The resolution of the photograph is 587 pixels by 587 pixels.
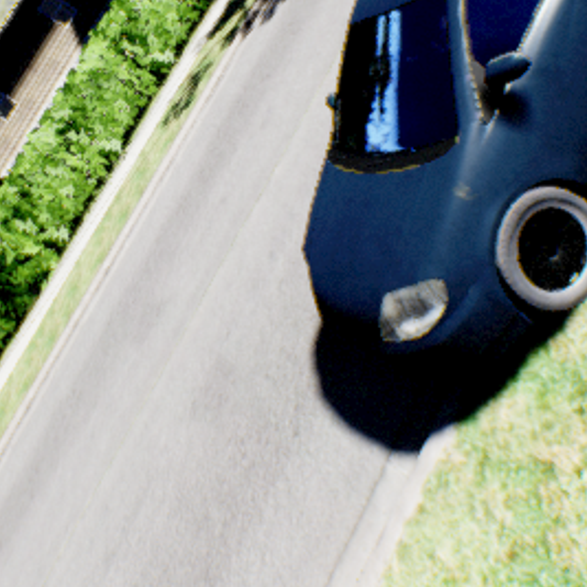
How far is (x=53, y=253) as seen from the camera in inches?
620

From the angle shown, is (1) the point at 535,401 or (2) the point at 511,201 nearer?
(2) the point at 511,201

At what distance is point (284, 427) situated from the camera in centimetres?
656

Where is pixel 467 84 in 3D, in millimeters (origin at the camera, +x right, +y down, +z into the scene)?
(1000, -1250, 4313)

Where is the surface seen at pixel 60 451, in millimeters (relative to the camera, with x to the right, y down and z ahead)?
(-3384, 2240, 10376)

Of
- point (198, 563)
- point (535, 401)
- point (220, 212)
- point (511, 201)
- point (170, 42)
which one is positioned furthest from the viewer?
point (170, 42)

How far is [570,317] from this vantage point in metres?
4.72

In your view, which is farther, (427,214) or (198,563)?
(198,563)

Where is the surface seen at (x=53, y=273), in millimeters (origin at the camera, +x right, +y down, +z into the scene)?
(-5437, -397, 15600)

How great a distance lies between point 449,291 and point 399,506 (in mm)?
1520

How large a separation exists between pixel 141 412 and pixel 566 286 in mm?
5646

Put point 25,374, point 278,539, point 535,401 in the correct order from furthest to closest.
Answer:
point 25,374 > point 278,539 > point 535,401

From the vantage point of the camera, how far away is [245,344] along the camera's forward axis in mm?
7697

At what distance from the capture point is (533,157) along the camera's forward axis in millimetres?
4353

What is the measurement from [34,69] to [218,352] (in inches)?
983

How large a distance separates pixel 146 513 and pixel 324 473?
262 centimetres

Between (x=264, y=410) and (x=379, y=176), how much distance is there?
2.82 metres

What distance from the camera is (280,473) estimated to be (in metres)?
6.34

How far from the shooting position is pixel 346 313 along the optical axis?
5012mm

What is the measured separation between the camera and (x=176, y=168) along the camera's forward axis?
12.5 metres

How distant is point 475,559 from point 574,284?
1.61m

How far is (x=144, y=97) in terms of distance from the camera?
16006 millimetres
